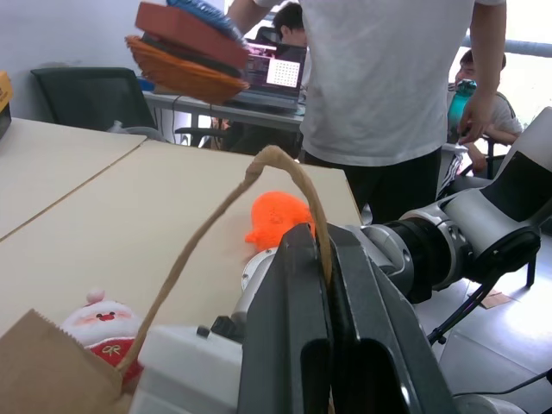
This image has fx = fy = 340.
Q1. Is the white shirt at (388, 78) or is the spot at pixel (107, 336) the farther one from the camera?
1) the spot at pixel (107, 336) 2) the white shirt at (388, 78)
A1. 2)

Q2. Please tell me the depth of the spot at pixel (429, 211) as seen from the camera.
1) 16.8 inches 2) 11.6 inches
A2. 2)

Q3. What's the distance from my viewpoint to the spot at pixel (470, 17)?
1) 48.8 inches 2) 132.2 inches 3) 80.3 inches 4) 29.6 inches
A3. 4)

Q4. How far is the spot at pixel (368, 92) from where the picture was taken?
1) 31.9 inches 2) 14.9 inches 3) 7.0 inches
A4. 1)

Q5. How distant is the white shirt at (388, 78) from the spot at pixel (317, 260)?
1) 22.3 inches 2) 32.4 inches
A5. 2)

